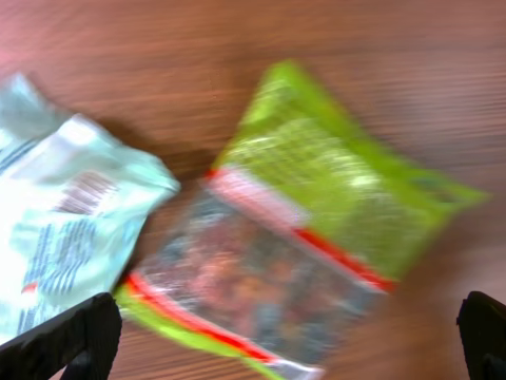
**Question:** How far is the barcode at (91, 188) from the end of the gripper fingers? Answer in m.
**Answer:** Roughly 0.104 meters

